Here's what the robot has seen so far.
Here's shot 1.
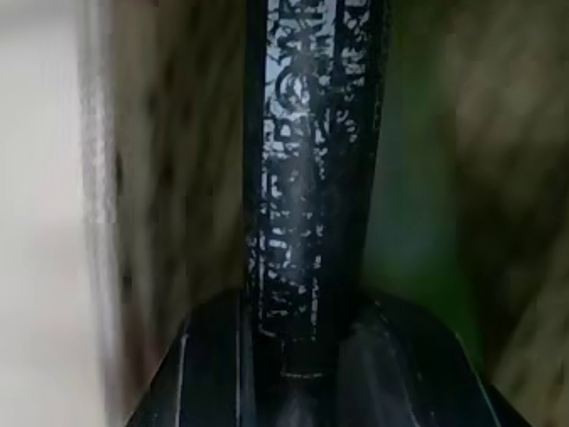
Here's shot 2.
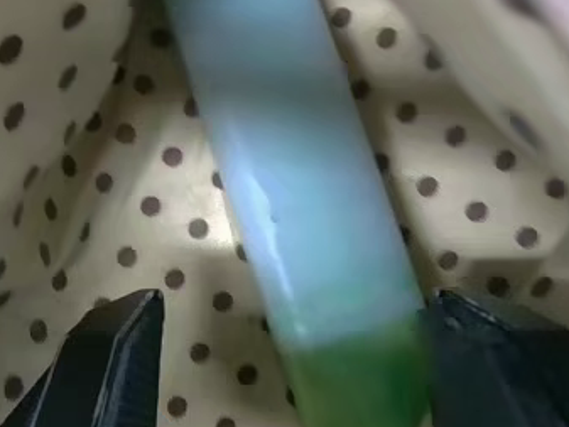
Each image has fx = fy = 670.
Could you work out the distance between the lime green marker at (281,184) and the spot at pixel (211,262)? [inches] 0.8 inches.
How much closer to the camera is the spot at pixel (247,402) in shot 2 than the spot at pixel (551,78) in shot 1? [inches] 1.0 inches.
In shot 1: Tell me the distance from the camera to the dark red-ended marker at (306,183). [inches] 3.2 inches.
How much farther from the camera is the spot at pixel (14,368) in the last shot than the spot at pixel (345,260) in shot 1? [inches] 0.9 inches.
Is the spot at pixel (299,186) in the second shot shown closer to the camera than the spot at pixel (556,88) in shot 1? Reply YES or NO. YES.
